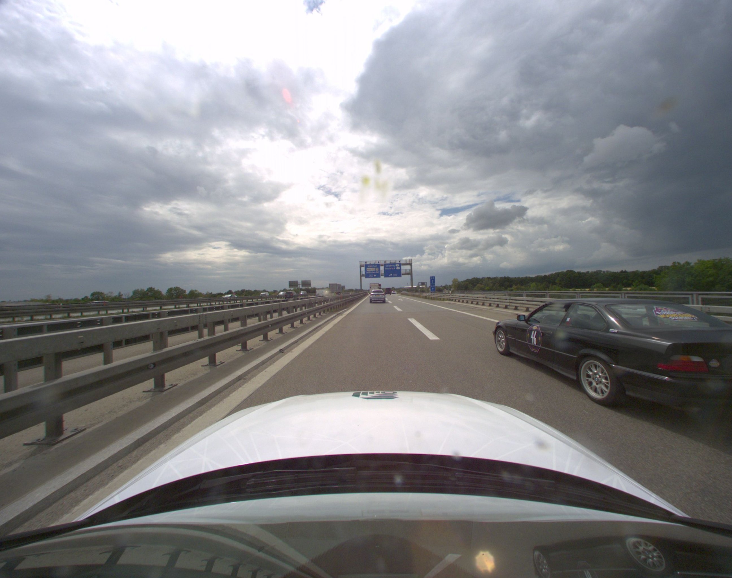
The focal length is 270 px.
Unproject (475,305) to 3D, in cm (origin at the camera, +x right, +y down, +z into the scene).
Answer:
(862, 147, 2256)

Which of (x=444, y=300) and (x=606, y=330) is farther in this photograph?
(x=444, y=300)

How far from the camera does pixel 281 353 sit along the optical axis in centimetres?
668

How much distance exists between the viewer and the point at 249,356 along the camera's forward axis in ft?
19.7

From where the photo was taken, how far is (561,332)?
4.24 meters

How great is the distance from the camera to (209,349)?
470cm

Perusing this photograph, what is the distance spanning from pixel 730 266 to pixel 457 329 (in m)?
115

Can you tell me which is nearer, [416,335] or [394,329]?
[416,335]

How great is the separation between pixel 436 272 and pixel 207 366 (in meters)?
43.7

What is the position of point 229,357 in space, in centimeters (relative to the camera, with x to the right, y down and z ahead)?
(-312, 153, 603)

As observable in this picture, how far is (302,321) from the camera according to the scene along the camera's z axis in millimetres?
12172

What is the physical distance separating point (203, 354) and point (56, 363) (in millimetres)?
1769

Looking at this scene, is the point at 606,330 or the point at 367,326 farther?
the point at 367,326

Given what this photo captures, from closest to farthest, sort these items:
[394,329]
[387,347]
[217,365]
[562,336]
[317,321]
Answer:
[562,336]
[217,365]
[387,347]
[394,329]
[317,321]

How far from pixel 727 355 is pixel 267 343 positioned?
7.90 meters

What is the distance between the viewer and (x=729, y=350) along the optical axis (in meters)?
2.34

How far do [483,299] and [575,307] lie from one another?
61.2 feet

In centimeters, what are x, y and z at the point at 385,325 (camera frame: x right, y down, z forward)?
(59, 158, 1148)

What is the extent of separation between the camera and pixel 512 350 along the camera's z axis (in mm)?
5738

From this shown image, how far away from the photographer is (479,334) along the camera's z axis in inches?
348

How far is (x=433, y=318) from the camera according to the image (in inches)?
545

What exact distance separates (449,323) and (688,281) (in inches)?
4192

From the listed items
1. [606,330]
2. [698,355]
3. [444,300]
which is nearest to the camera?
[698,355]
